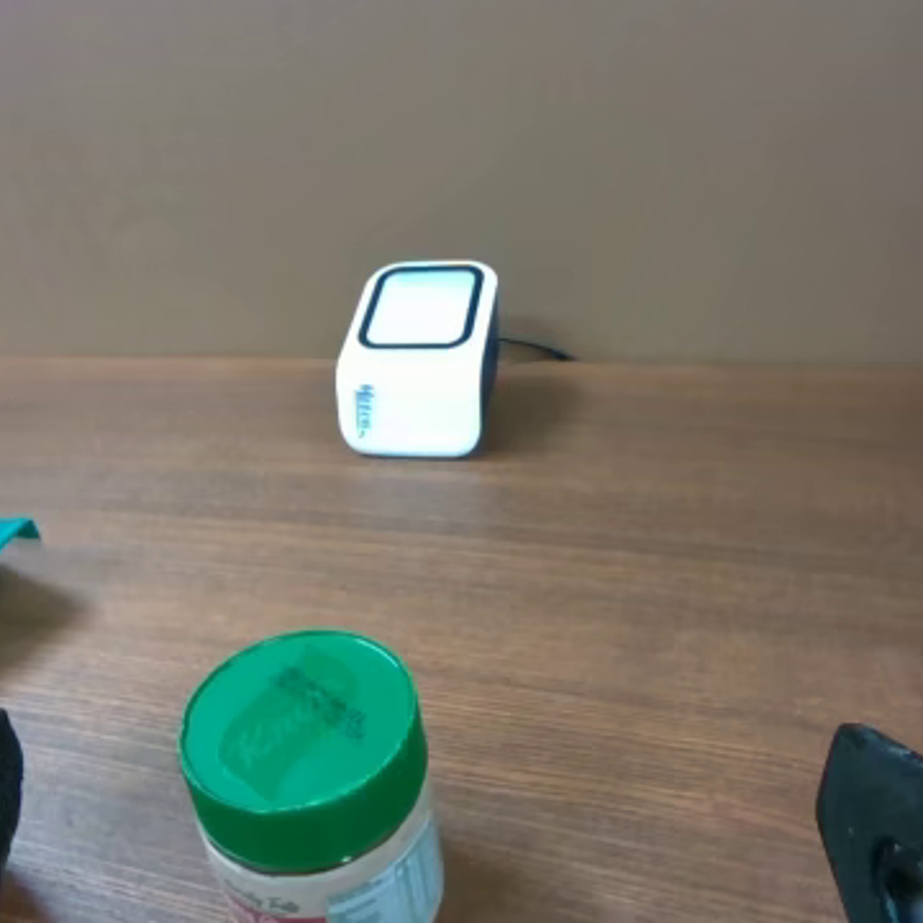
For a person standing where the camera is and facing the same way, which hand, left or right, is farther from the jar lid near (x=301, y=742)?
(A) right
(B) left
A
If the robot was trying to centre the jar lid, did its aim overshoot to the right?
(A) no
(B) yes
B
